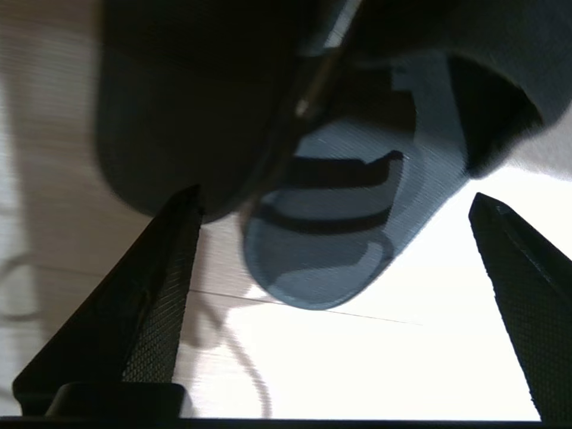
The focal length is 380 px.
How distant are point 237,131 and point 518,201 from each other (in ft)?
0.502

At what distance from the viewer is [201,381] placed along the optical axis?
270 mm

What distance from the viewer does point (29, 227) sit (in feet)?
0.660

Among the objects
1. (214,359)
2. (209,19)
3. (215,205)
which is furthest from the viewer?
(214,359)

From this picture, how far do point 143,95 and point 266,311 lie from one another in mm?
139

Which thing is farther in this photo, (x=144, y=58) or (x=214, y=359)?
(x=214, y=359)

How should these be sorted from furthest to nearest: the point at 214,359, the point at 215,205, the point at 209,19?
the point at 214,359
the point at 215,205
the point at 209,19

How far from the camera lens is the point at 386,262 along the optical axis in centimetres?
21.8

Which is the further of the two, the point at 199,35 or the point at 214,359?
the point at 214,359

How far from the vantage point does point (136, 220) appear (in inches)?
7.93

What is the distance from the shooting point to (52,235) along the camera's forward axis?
204 mm

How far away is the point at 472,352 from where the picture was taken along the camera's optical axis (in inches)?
10.46

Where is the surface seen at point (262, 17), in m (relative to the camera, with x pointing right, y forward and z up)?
(-0.009, 0.152, 0.077)

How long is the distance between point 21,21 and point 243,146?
96mm

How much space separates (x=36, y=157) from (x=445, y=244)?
21.1 centimetres

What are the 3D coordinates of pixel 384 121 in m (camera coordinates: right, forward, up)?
(0.044, 0.169, 0.042)

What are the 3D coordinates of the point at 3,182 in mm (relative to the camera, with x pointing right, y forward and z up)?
(-132, 188, 15)

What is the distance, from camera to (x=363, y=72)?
0.158m

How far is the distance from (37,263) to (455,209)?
0.226m

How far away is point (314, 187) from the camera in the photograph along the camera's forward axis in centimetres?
18.9

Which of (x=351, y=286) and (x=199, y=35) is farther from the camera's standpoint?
(x=351, y=286)

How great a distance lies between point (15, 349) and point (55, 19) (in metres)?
0.199

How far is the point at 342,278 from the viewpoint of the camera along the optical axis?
22.2 centimetres
